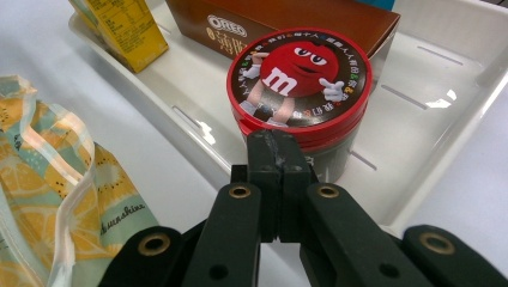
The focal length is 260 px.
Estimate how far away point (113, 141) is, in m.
0.209
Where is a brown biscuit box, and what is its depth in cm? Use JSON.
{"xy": [282, 23], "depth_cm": 16.5}
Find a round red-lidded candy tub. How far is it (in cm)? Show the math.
Pixel: (300, 90)
Endpoints: (228, 71), (361, 118)
Size in the image = sqrt((361 - 228)^2 + (118 - 71)^2) = 141 px
Real size: about 6.3 cm
Depth = focal length * real size / size in the image = 260 * 6.3 / 141 = 11.6 cm
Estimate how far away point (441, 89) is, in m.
0.190
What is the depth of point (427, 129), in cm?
17.4
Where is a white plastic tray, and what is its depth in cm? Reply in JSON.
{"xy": [442, 95], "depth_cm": 18.7}
